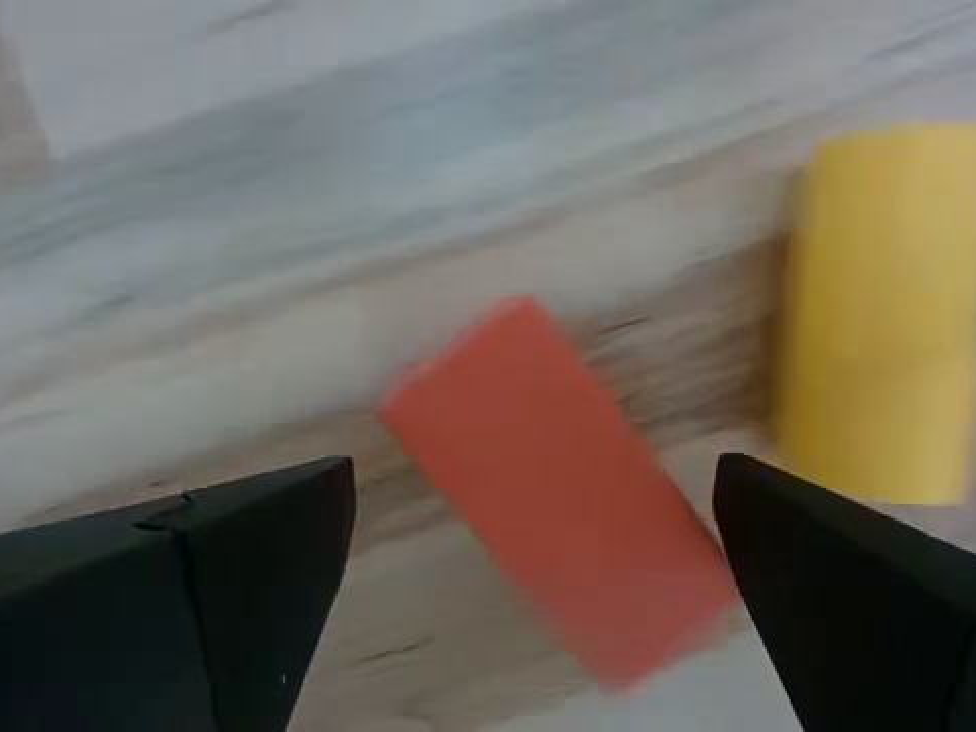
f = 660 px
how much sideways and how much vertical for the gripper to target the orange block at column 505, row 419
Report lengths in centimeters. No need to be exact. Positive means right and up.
[+0, +1]
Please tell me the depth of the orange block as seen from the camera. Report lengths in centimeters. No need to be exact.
11
